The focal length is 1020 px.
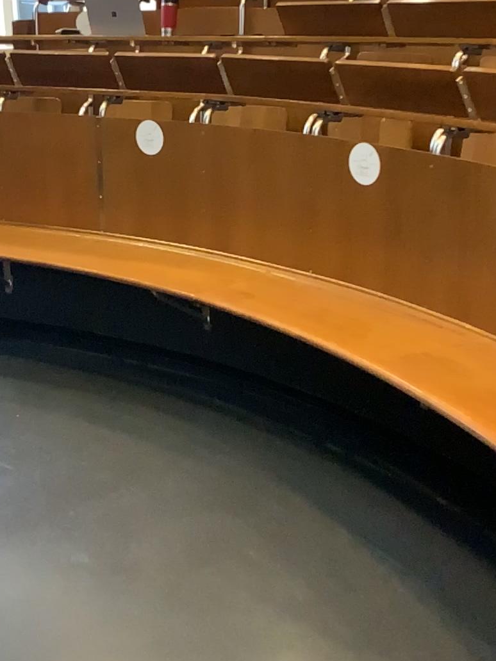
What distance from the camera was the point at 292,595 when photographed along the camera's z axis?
2661 mm

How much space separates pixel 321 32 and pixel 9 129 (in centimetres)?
144

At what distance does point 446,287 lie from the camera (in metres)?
3.15

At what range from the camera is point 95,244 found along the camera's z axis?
13.3 feet

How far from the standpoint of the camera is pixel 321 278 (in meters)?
3.56

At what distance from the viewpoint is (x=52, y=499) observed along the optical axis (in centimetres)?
313

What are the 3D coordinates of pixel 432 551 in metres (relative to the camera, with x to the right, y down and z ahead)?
(0.49, 0.59, 2.83)

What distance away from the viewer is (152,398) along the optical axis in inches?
152

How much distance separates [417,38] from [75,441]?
6.78ft

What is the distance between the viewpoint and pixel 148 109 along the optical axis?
13.1ft

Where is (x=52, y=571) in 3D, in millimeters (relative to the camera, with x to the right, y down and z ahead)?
(-516, 630, 2764)

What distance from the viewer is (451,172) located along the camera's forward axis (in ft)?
9.93

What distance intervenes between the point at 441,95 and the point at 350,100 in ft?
1.29

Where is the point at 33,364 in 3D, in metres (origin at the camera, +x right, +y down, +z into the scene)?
(-0.88, 0.14, 4.18)

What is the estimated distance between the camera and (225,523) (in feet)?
9.81
